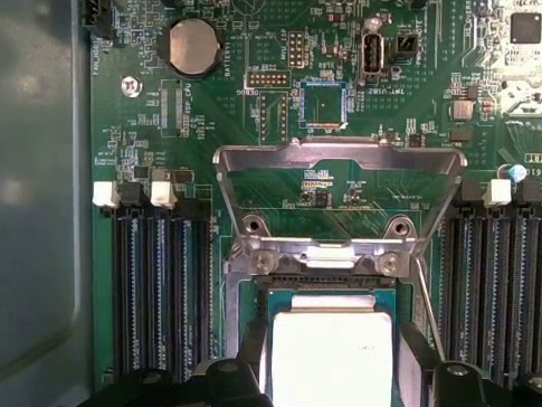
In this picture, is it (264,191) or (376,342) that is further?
(264,191)

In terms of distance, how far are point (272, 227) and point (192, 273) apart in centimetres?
3.5

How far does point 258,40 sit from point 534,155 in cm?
11.1

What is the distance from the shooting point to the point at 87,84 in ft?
0.557

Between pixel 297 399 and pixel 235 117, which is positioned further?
pixel 235 117

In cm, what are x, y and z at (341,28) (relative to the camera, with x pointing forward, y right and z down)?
(16.1, 2.6, -6.4)

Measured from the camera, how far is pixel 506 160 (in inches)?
6.21

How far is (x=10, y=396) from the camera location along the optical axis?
0.132 metres

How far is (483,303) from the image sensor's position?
157mm

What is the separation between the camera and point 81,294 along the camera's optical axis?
0.169 metres

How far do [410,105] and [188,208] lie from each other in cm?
8.8

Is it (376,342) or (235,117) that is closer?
(376,342)

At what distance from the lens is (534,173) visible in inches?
6.18

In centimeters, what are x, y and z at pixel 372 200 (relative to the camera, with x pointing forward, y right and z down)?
(16.3, 3.8, -0.1)

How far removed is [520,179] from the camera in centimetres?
14.8

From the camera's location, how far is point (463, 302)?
158 mm

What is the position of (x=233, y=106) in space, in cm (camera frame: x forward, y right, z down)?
(16.6, -1.4, -3.6)

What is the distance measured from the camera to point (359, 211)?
163mm

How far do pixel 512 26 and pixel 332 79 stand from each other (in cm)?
6.8

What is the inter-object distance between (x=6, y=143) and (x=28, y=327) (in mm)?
57

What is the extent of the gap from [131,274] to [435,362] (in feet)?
0.368
